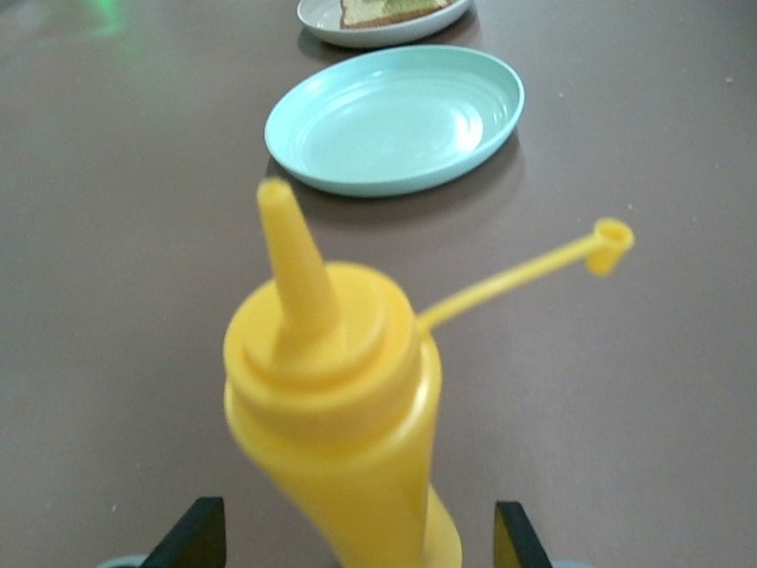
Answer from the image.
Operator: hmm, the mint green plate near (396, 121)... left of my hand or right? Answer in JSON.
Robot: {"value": "right"}
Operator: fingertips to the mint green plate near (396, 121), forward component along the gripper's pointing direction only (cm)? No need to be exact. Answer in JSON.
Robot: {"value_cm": 28}
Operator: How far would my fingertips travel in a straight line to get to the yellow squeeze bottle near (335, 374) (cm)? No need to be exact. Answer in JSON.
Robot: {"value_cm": 9}
